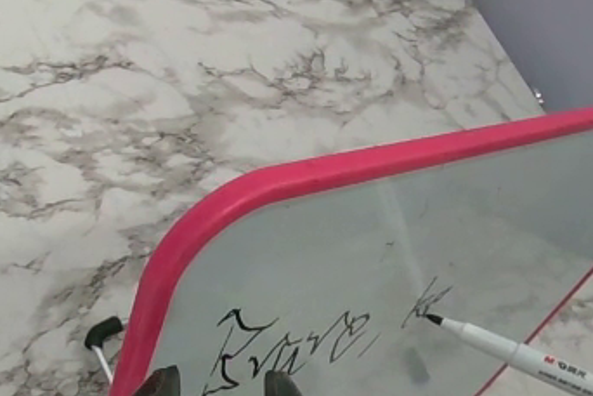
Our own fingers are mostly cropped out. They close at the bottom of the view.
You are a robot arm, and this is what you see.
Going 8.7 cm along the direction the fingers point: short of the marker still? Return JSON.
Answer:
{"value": false}
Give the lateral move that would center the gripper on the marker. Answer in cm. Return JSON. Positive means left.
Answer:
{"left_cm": -12.2}
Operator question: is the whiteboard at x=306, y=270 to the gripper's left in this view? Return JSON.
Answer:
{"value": false}
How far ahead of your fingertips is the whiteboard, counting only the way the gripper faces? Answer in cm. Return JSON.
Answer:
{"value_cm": 3.7}
